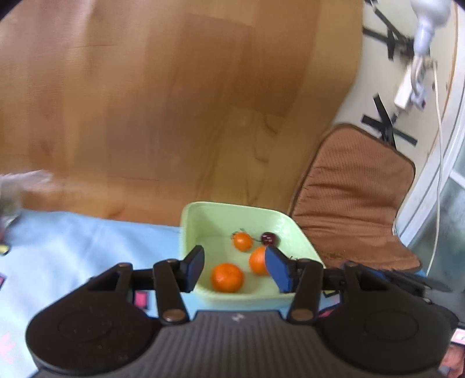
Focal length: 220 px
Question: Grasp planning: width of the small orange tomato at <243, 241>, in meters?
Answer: 0.027 m.

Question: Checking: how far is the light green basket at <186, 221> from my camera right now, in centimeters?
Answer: 26.9 cm.

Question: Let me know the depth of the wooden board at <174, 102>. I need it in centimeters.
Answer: 26.2 cm.

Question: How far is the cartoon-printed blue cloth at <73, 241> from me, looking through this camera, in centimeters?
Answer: 22.8 cm.

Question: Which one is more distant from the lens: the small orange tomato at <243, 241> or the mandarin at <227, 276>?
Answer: The small orange tomato.

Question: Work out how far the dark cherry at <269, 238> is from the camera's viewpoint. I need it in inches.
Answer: 13.0 in.

